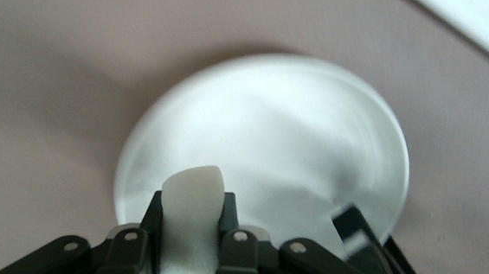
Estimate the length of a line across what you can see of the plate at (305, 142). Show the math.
Real size ≈ 19.9 cm
Edges: (135, 128), (408, 169)
Size in pixels = √((408 − 135)² + (169 − 128)²) = 276 px
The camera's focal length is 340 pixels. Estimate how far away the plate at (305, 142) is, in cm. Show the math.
Distance from the camera = focal length × real size / size in pixels = 340 × 19.9 / 276 = 24.5 cm
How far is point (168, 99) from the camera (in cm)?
21.7
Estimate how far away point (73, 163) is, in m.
0.231
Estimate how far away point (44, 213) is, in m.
0.242
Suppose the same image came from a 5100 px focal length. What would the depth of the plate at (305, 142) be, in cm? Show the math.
Distance from the camera = focal length × real size / size in pixels = 5100 × 19.9 / 276 = 367.7 cm
